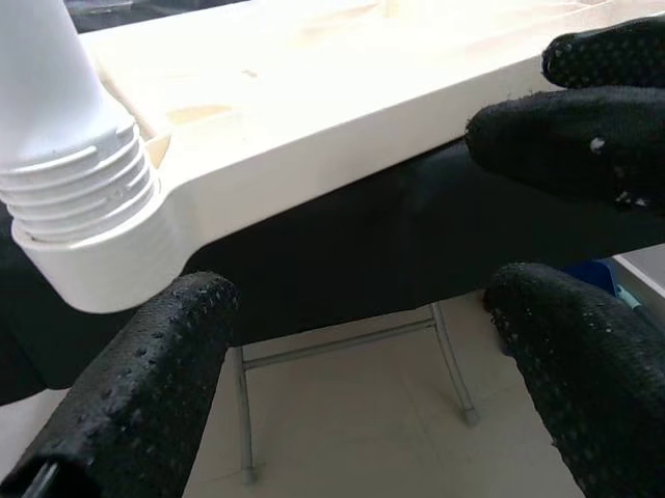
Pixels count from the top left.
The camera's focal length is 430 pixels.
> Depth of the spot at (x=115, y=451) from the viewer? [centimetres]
Somewhere near 5.5 centimetres.
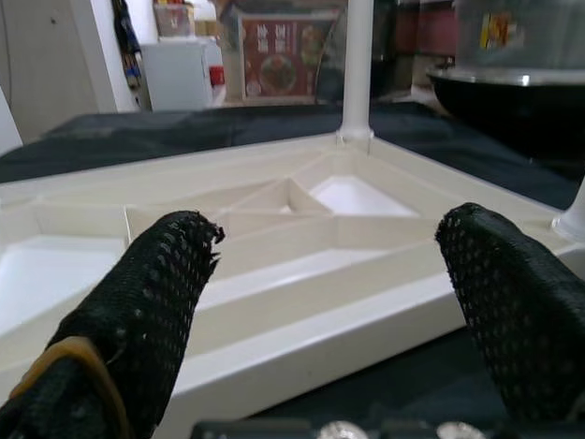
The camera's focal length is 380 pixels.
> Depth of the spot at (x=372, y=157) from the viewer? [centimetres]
Somewhere near 45.3 centimetres.
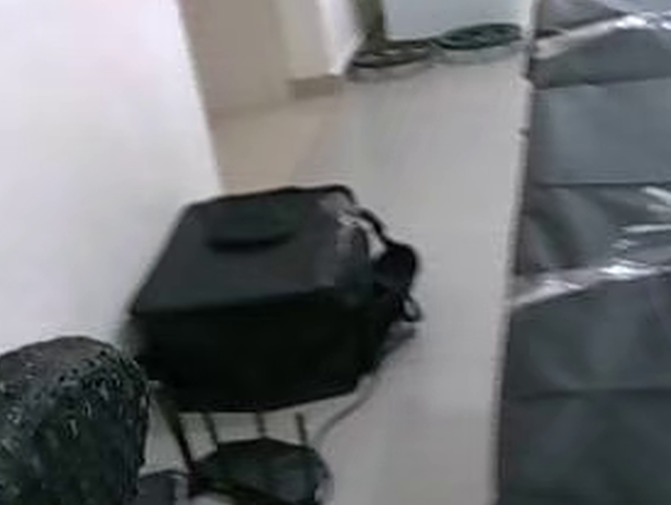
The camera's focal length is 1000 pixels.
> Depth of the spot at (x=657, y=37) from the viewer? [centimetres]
Somewhere near 79.4 centimetres.
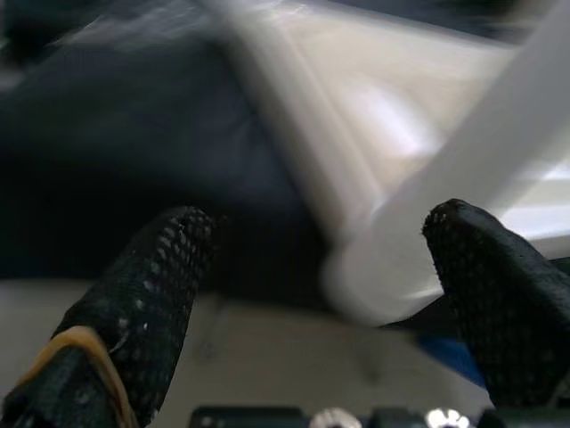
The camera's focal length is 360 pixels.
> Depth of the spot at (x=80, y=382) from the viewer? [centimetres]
Somewhere near 5.3 centimetres.
